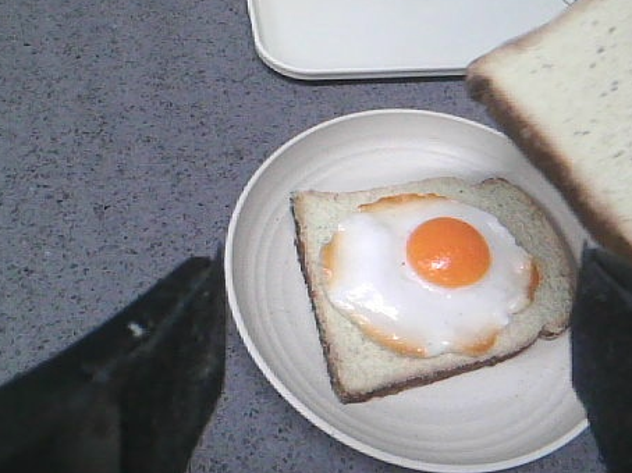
Operator: Does the fried egg span more than 4 centimetres in width? Format: JSON
Robot: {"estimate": true}
Operator: With the gripper camera fixed, should the fried egg be shifted right or left to centre it horizontally? Format: JSON
Robot: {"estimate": "left"}
Operator: To get to the plate at column 496, row 418, what vertical direction in the photo does the fried egg need to move in? Format: JSON
Robot: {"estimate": "down"}
